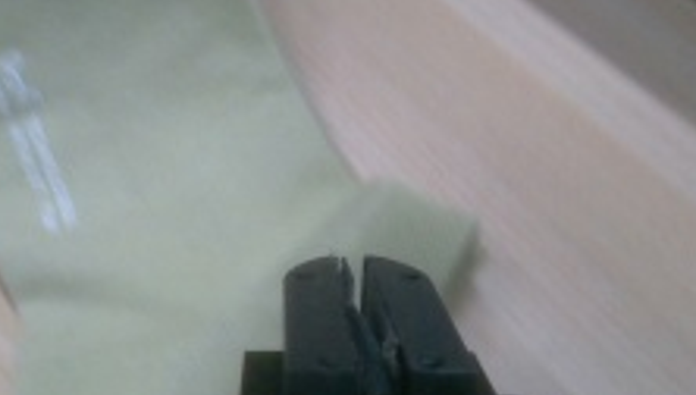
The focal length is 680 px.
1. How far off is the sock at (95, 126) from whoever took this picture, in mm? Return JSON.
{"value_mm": 160}
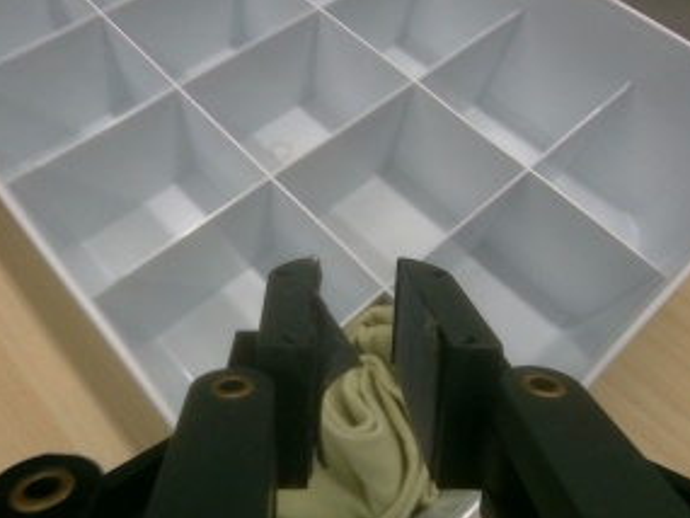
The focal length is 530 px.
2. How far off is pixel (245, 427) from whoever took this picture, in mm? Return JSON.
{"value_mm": 61}
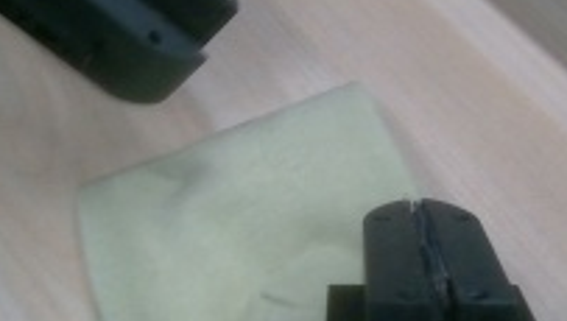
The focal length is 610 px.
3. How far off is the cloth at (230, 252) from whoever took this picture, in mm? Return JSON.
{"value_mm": 154}
